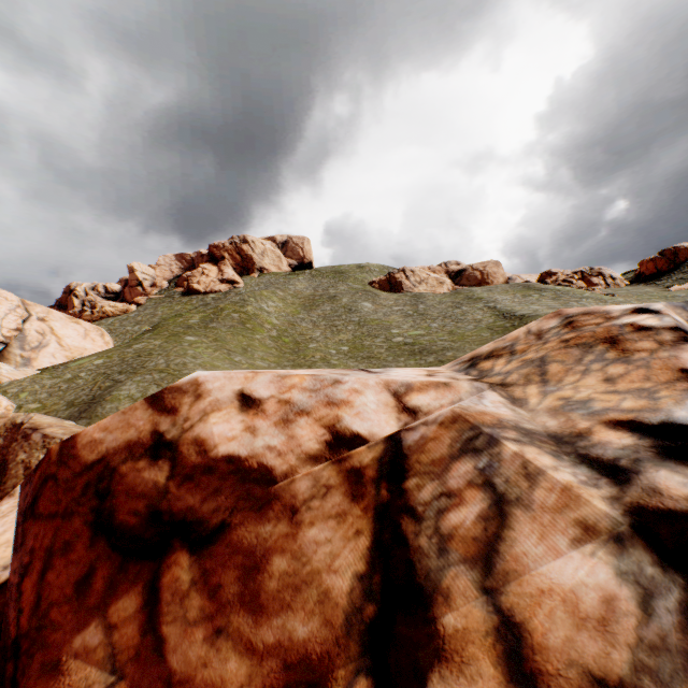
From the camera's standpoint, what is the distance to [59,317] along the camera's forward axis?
1213 inches

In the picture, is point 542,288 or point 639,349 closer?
point 639,349

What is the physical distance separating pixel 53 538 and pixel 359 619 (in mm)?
3766

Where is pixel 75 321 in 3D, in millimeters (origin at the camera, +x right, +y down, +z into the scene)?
(-25315, -2080, 32469)

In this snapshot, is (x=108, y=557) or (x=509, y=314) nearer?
(x=108, y=557)

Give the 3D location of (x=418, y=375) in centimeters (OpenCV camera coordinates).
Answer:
(126, 54, 582)

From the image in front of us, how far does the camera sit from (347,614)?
3.05 meters

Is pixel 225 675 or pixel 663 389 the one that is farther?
pixel 663 389

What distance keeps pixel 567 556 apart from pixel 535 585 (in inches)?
13.7

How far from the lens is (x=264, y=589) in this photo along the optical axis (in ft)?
11.0

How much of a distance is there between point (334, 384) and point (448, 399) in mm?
1694

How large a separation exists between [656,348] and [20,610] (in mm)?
8523

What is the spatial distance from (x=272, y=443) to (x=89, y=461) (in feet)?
7.62

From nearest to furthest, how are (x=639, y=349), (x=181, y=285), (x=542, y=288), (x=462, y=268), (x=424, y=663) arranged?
(x=424, y=663)
(x=639, y=349)
(x=542, y=288)
(x=462, y=268)
(x=181, y=285)

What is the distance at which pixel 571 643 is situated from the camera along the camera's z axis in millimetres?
2357

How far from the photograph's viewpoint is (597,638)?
2352 mm

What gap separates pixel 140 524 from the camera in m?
3.98

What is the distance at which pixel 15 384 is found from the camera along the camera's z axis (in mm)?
22516

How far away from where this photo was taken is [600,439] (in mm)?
3619

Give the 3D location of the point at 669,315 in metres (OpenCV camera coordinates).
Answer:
(4.89, -0.43, 5.18)

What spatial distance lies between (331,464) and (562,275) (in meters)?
61.8

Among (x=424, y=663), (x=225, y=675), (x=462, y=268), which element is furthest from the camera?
(x=462, y=268)

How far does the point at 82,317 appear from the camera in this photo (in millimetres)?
59156
